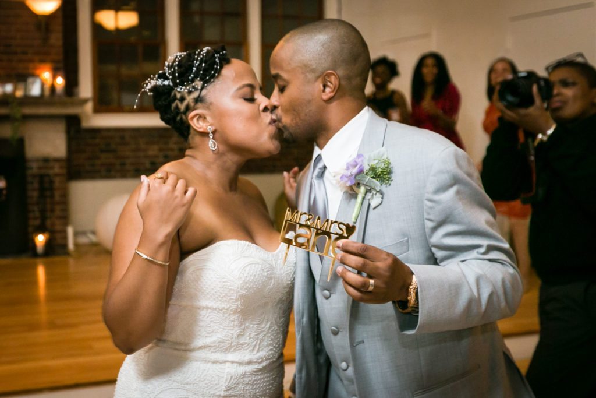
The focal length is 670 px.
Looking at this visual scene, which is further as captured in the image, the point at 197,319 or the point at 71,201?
the point at 71,201

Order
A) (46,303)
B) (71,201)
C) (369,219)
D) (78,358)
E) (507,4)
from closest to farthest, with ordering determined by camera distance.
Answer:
(369,219) → (78,358) → (46,303) → (507,4) → (71,201)

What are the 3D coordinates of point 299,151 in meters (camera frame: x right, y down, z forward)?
(0.02, -0.67, 9.37)

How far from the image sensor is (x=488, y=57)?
7219 millimetres

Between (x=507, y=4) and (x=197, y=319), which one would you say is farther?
(x=507, y=4)

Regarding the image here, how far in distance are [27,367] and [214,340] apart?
7.88 ft

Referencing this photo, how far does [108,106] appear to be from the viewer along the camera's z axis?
341 inches

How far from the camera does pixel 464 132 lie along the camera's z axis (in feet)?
24.9

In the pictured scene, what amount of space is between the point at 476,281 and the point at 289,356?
2.69 m

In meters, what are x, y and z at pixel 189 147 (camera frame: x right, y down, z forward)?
(-0.37, -0.17, 2.27)

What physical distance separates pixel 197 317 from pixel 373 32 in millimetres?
7377

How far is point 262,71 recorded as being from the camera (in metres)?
9.09

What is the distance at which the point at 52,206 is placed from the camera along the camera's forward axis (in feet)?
26.6

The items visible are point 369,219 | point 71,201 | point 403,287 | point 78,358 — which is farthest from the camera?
point 71,201

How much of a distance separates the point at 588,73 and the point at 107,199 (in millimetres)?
6827

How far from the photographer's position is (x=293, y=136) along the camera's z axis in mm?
2021

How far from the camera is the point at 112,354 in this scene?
4.10m

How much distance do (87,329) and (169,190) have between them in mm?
3213

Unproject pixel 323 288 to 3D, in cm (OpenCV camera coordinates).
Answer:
(7, 25, 185)

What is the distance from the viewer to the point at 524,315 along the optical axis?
4902mm

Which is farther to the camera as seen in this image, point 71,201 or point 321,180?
point 71,201

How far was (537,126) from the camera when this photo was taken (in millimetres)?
2621

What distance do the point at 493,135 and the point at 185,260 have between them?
57.6 inches
